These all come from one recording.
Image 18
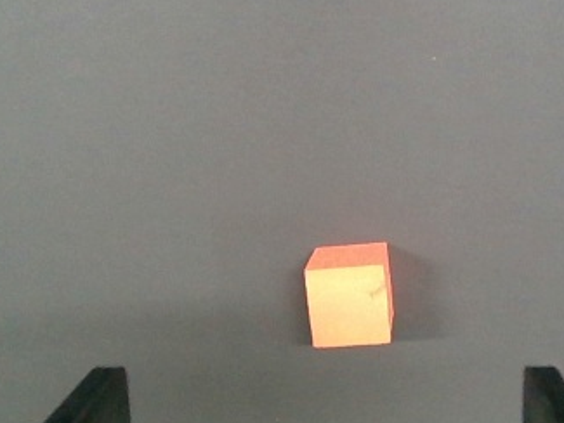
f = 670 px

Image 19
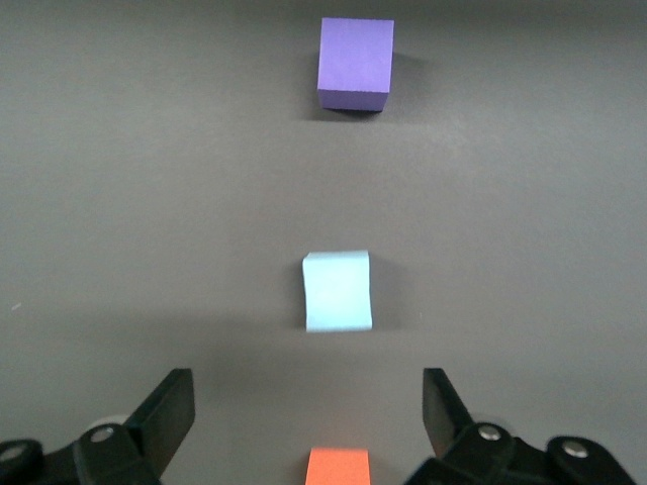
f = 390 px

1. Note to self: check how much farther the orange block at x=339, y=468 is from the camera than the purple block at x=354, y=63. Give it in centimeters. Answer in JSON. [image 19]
{"estimate_cm": 5.5}
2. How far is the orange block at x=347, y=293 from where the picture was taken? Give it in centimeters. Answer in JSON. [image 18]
{"estimate_cm": 51.1}
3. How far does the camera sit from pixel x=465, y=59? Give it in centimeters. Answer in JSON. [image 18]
{"estimate_cm": 51.2}
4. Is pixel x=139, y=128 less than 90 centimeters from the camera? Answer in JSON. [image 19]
{"estimate": true}
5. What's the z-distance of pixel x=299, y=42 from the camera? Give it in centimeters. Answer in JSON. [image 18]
{"estimate_cm": 53.5}
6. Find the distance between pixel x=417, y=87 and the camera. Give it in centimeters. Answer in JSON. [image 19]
{"estimate_cm": 38.4}
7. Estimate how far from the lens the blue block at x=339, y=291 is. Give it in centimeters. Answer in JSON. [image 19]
{"estimate_cm": 34.8}
